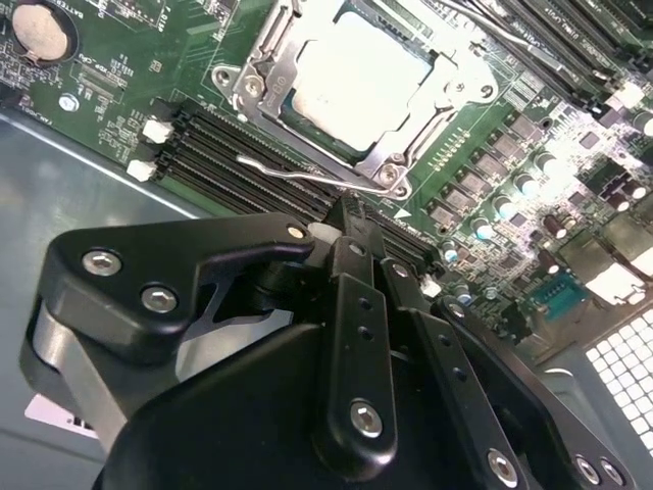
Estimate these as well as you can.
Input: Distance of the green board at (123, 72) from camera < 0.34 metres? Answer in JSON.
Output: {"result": true}
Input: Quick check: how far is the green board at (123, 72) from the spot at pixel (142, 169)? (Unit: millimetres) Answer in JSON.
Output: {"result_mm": 40}
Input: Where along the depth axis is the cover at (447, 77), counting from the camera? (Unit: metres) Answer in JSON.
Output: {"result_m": 0.159}
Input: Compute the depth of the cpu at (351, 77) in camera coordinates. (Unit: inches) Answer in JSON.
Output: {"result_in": 6.2}
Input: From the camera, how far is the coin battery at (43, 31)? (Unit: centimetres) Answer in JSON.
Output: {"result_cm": 15.3}
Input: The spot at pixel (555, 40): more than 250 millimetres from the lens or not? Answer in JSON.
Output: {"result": false}
